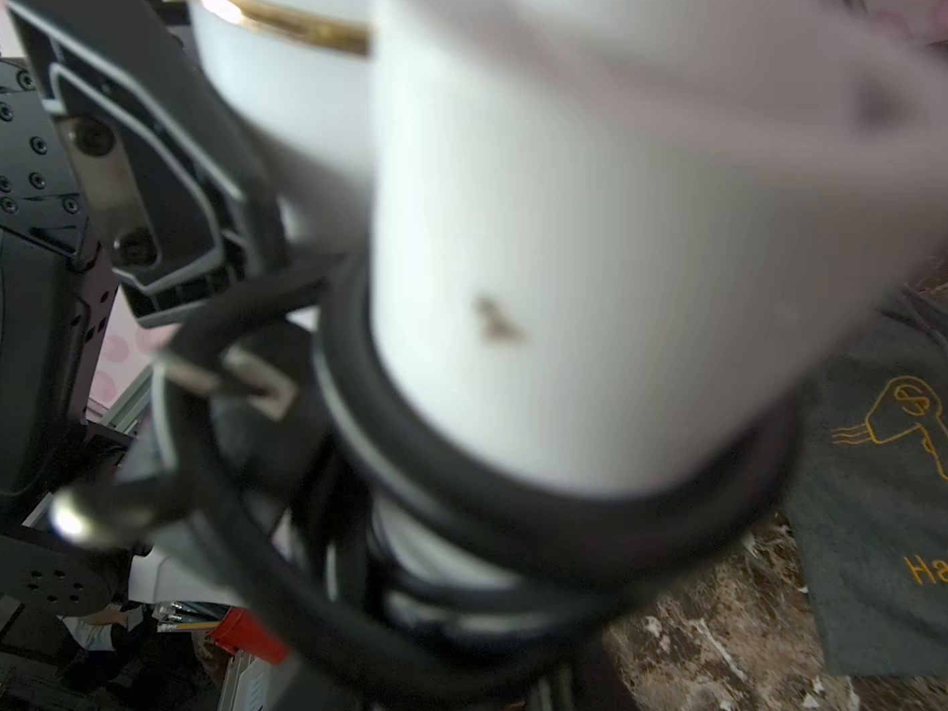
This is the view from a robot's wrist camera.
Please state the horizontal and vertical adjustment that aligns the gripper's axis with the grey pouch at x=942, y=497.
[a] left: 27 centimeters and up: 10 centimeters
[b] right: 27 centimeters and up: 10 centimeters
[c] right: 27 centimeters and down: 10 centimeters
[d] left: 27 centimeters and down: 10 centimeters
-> c
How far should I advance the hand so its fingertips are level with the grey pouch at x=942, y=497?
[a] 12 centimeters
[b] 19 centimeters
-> a
